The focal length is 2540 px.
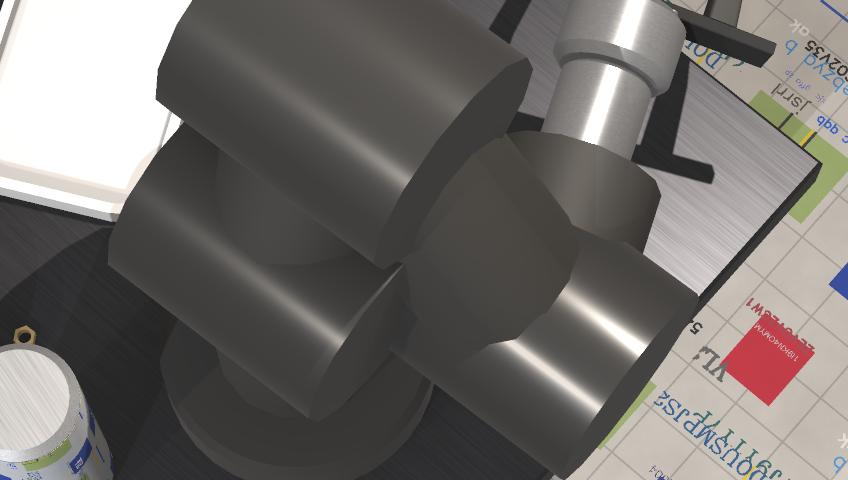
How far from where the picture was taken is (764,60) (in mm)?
1160

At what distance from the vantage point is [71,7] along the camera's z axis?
4.242 feet

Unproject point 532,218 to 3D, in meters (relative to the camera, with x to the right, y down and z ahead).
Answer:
(0.044, -0.009, 1.041)

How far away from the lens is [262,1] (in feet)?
3.136

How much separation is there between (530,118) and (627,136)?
158 millimetres

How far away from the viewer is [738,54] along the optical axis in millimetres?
1164

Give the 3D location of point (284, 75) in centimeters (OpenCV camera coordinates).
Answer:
(-5.2, -6.2, 95.3)

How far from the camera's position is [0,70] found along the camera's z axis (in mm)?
1282

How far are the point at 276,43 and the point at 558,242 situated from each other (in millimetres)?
170

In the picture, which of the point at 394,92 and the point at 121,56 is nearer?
the point at 394,92

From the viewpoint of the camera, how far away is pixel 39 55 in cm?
128.4

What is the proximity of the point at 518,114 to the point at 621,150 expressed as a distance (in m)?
0.164

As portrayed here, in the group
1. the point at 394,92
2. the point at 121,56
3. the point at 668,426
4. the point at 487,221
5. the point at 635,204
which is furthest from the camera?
the point at 668,426

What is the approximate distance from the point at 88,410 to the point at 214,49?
0.232 metres

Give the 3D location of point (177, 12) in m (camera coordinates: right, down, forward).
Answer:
(-0.125, -0.116, 1.292)

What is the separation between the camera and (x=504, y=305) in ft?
3.439

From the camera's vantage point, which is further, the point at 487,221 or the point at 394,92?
the point at 487,221

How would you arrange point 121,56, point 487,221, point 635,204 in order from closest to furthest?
point 487,221 → point 635,204 → point 121,56

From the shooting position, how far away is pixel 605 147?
1.115 metres

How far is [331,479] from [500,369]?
0.531 feet

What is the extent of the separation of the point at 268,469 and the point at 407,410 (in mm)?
71

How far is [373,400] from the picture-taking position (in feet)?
3.916

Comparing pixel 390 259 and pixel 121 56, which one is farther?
pixel 121 56
